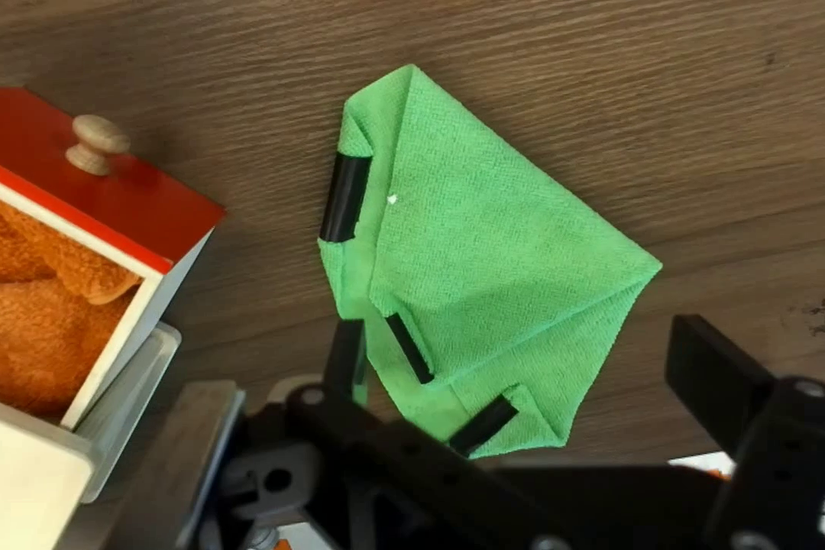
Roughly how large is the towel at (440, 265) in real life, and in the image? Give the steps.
Real span ≈ 18.4 cm
Opposite edges: (335, 180), (589, 385)
Span in pixels = √((589 − 335)² + (385 − 180)²) = 326 px
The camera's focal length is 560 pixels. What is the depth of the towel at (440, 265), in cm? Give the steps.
Distance = focal length × real span / span in pixels = 560 × 18.4 / 326 = 31.6 cm
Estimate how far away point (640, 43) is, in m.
0.272
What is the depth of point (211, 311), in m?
0.333
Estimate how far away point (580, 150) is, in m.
0.293
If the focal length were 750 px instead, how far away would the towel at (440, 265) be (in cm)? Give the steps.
Distance = focal length × real span / span in pixels = 750 × 18.4 / 326 = 42.3 cm
